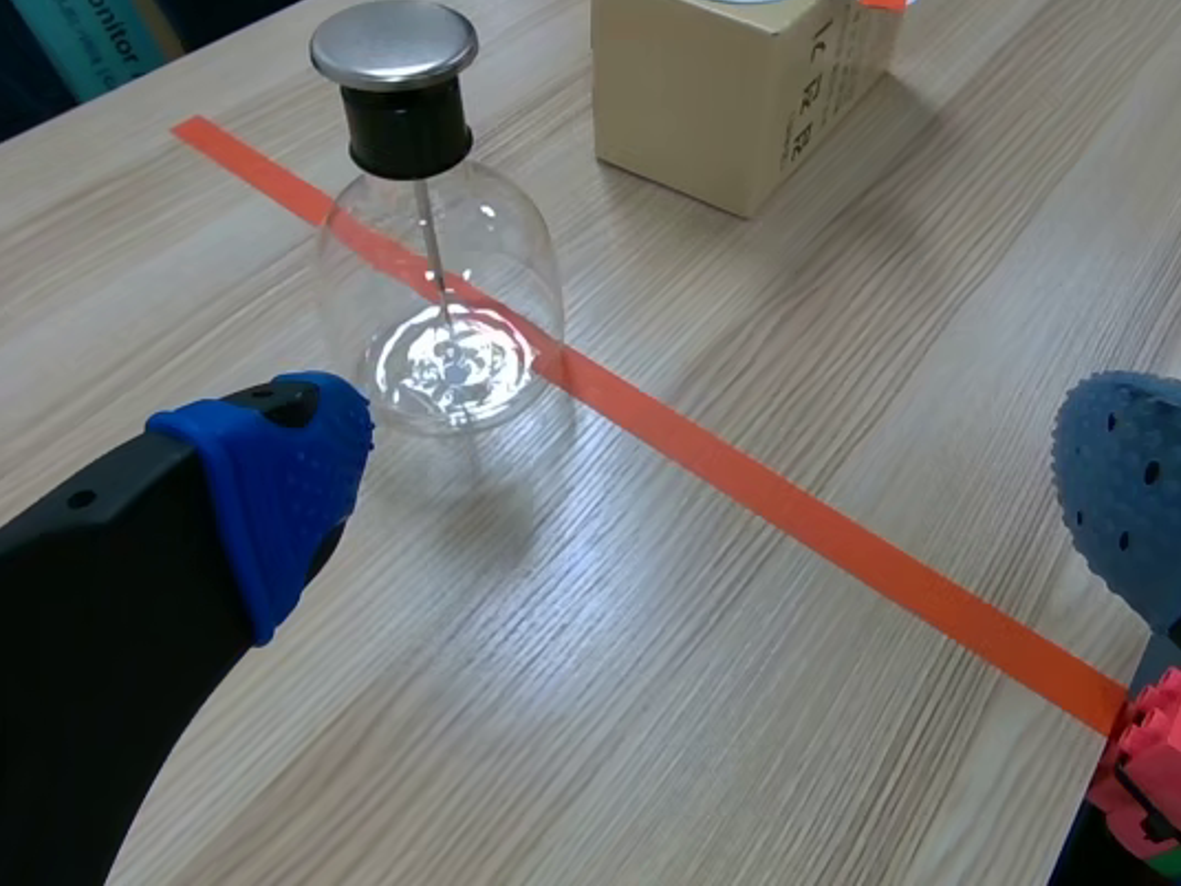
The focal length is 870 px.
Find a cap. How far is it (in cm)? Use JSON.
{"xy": [397, 53], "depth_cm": 25.1}
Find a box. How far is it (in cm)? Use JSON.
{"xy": [719, 93], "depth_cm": 39.7}
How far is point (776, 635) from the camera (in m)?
0.299
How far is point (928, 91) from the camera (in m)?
0.505
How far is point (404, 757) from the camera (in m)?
0.272
